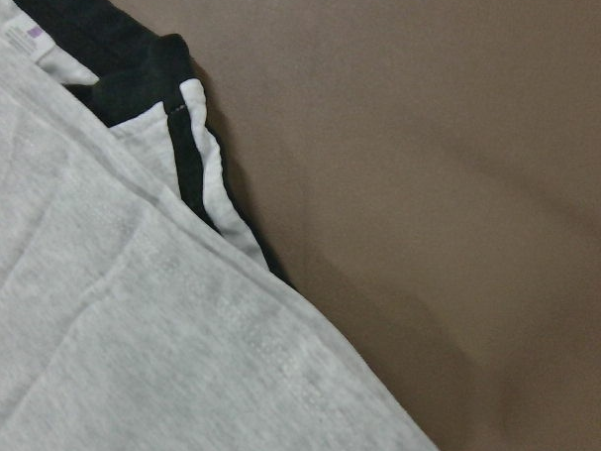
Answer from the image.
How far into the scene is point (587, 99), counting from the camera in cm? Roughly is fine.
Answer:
Approx. 15 centimeters.
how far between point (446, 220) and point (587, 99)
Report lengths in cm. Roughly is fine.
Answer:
Approx. 6 centimeters.
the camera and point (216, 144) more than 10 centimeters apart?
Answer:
Yes.
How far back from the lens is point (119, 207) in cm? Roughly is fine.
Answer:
Approx. 18 centimeters.
